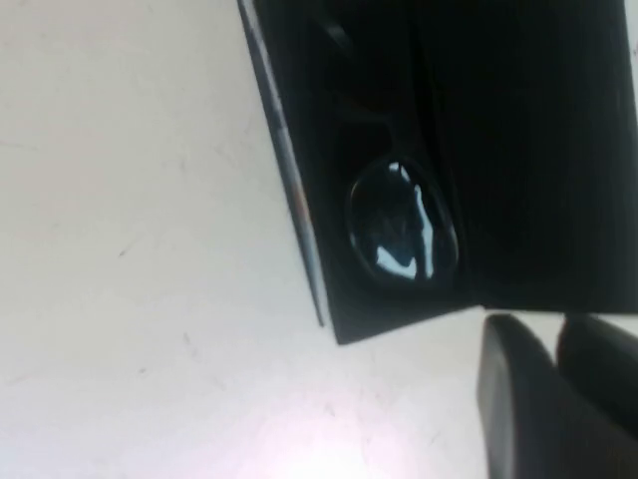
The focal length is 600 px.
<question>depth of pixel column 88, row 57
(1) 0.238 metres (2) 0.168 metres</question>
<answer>1</answer>
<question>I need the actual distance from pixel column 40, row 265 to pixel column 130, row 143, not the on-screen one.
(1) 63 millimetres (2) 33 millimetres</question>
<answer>1</answer>
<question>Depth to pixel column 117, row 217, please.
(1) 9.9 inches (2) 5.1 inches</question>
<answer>1</answer>
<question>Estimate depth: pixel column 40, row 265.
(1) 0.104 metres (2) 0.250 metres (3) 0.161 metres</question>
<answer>2</answer>
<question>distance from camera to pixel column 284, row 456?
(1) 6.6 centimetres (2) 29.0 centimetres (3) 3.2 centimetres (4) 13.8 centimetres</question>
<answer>2</answer>
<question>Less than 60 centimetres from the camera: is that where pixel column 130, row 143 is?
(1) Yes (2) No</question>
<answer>1</answer>
